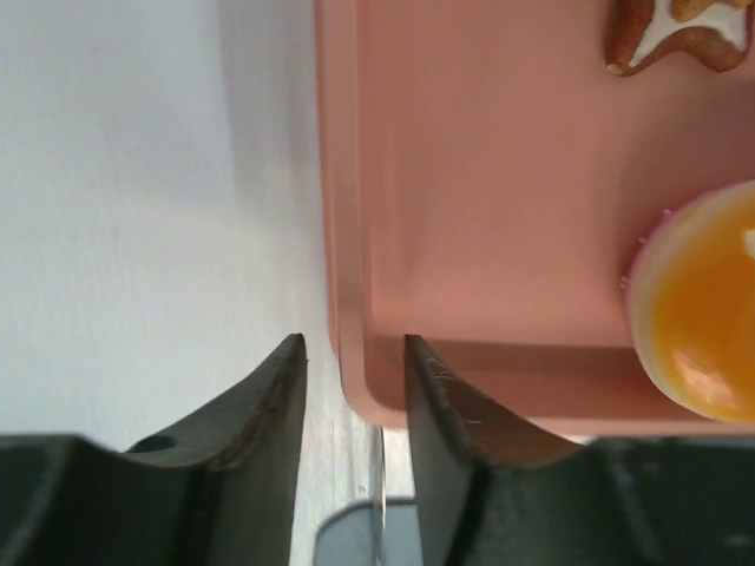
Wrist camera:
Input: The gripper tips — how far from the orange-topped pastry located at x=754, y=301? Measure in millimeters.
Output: 107 mm
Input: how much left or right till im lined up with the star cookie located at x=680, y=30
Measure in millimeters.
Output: 83 mm right
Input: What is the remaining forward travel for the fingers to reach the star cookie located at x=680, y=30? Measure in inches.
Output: 1.9 in
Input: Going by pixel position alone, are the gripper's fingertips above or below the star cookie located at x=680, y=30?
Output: below
